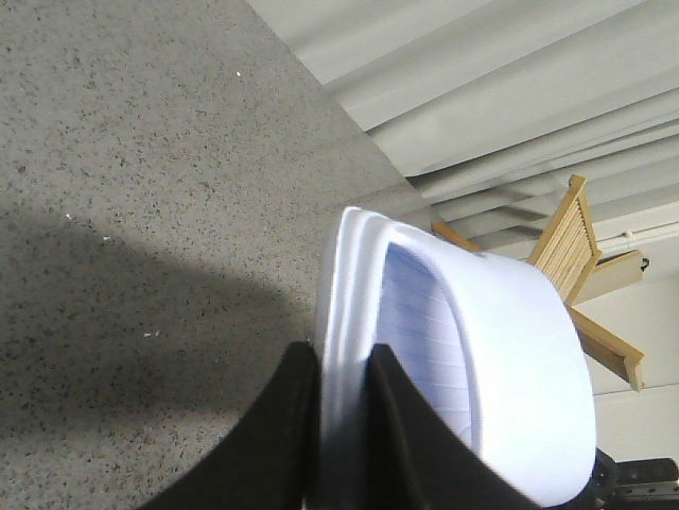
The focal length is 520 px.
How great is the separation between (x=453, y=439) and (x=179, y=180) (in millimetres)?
321

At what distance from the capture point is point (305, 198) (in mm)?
525

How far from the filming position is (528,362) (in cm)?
15.9

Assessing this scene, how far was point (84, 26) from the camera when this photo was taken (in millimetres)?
325

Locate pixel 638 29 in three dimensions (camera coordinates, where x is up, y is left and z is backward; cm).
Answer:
(24.7, -36.0, -63.8)

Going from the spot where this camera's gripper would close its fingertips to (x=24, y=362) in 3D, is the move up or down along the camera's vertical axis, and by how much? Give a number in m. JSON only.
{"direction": "down", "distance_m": 0.025}

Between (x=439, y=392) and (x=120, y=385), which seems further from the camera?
(x=120, y=385)

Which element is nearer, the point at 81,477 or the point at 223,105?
the point at 81,477

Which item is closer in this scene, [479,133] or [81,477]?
[81,477]

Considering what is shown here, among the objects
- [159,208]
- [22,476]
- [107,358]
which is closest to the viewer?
[22,476]

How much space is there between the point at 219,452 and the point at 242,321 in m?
0.318

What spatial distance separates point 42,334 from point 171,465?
0.105 metres

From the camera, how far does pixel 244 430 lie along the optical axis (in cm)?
7.8

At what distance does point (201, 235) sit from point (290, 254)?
115 mm

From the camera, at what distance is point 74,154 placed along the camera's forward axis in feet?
0.960

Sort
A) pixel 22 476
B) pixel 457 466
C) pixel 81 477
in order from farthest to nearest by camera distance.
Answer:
pixel 81 477, pixel 22 476, pixel 457 466

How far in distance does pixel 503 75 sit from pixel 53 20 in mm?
549

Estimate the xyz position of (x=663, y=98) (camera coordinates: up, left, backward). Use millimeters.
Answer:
(198, -473, -772)

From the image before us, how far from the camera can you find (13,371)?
9.10 inches

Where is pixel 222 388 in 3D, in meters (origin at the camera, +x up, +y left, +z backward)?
(-0.102, 0.078, -0.345)

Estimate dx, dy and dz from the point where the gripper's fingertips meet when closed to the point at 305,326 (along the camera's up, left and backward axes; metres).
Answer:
(-0.049, 0.031, -0.342)

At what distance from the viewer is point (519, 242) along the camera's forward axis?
120.1 centimetres

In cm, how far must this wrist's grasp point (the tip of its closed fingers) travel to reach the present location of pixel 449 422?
8.0

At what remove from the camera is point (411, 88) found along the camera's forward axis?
688 mm

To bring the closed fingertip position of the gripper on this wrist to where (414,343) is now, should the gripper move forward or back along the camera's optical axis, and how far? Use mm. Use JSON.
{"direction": "forward", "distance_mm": 71}

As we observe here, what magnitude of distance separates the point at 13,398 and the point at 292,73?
0.436 meters

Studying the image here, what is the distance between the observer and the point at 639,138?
86.5 centimetres
